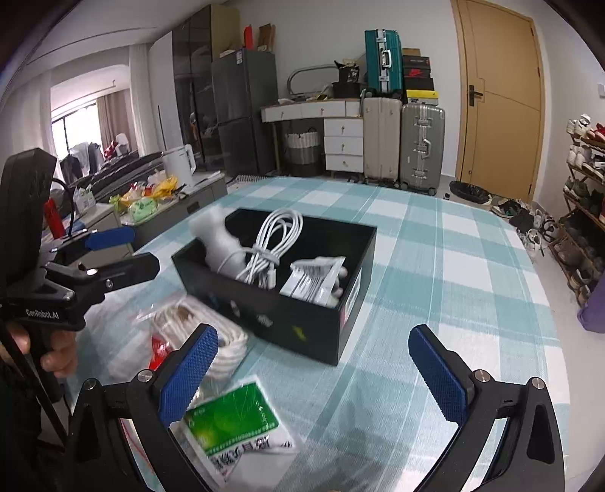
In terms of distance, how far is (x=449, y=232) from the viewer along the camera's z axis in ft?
1.16

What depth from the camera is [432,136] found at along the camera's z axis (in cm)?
138.4

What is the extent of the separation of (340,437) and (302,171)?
215.5cm

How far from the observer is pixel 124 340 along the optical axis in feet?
0.65

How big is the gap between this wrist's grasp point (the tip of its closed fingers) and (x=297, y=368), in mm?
79

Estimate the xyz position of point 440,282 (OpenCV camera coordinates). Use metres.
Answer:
(0.157, 0.026, 0.258)

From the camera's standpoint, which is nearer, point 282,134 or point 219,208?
point 219,208

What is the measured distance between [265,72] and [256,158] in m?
0.99

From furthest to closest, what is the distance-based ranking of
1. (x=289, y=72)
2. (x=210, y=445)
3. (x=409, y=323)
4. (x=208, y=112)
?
(x=208, y=112), (x=289, y=72), (x=409, y=323), (x=210, y=445)

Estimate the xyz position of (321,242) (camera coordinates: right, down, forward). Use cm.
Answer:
(0.9, -2.3, 25.9)

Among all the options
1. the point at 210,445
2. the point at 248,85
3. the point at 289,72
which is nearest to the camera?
the point at 210,445

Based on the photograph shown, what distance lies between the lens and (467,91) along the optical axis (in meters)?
1.30

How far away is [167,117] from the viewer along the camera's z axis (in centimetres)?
221.3

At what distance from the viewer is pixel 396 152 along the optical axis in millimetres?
1610

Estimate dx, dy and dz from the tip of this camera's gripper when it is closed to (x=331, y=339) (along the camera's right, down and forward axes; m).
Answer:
(0.012, 0.019, 0.033)

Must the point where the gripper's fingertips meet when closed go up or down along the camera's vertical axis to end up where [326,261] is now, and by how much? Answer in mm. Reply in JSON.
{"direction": "up", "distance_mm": 37}

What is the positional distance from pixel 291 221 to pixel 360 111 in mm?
1797

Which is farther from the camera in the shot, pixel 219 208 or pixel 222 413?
pixel 219 208

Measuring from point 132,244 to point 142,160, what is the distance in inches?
49.74

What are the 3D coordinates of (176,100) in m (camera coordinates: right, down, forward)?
(-1.757, -2.078, 2.038)

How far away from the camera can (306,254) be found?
27.9cm

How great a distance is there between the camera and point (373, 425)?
138 millimetres

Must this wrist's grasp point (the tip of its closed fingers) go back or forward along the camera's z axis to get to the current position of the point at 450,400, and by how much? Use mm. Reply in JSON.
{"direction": "back", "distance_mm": 67}

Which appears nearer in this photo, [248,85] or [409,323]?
[409,323]

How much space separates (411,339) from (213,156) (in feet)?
9.96

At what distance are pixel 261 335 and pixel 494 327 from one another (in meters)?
0.25

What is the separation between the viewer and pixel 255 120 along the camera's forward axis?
191.8 centimetres
